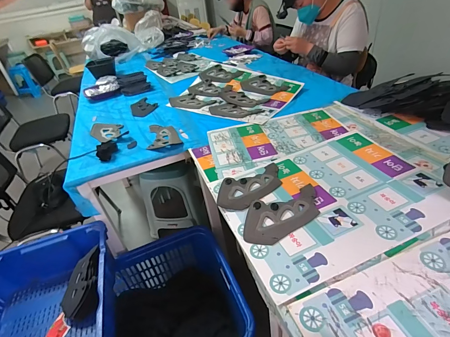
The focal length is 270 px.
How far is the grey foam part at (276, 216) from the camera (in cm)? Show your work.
Opposite edges: (242, 236), (319, 211)
Actual span: about 19.5 cm
Apparent span = sqrt((319 - 242)^2 + (236 - 211)^2) = 81 px
Distance from the camera = focal length * actual span / apparent span = 270 * 19.5 / 81 = 65.0 cm
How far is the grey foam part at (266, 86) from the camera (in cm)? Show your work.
Opposite edges: (242, 80), (287, 90)
Actual span: about 21.3 cm
Apparent span = sqrt((287 - 242)^2 + (90 - 80)^2) = 46 px
Distance from the camera = focal length * actual span / apparent span = 270 * 21.3 / 46 = 125.0 cm
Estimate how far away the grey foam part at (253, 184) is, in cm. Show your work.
Opposite edges: (216, 201), (280, 180)
Actual span: about 18.5 cm
Apparent span = sqrt((280 - 216)^2 + (201 - 180)^2) = 67 px
Distance from the camera = focal length * actual span / apparent span = 270 * 18.5 / 67 = 74.6 cm
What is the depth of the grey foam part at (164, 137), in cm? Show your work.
Opposite edges: (149, 126), (182, 142)
Actual span: about 14.3 cm
Apparent span = sqrt((182 - 149)^2 + (142 - 126)^2) = 37 px
Distance from the camera = focal length * actual span / apparent span = 270 * 14.3 / 37 = 104.4 cm
